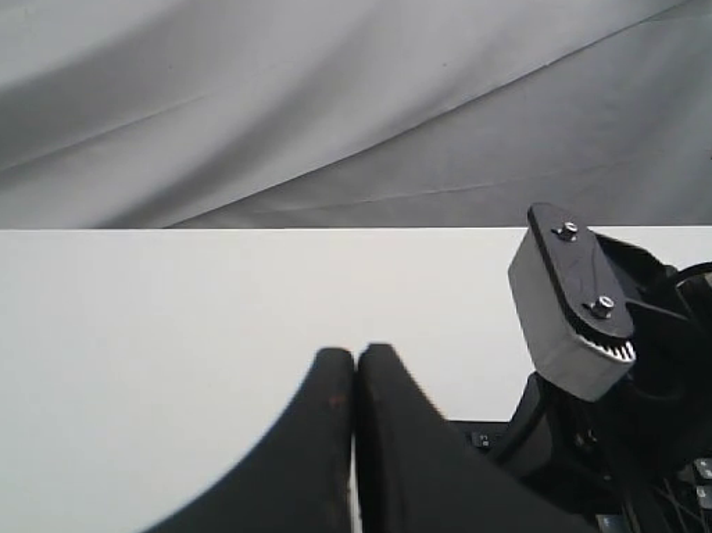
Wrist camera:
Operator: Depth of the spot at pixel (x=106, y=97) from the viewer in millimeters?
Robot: Approx. 1018 mm.
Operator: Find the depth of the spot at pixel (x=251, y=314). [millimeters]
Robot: Approx. 504 mm.
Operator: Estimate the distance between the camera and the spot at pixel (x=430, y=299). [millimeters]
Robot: Approx. 527 mm.
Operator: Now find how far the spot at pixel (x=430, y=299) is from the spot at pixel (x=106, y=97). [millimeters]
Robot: Approx. 711 mm.
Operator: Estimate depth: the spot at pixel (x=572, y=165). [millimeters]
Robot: Approx. 1138 mm.
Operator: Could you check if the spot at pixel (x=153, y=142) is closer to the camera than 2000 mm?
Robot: Yes.
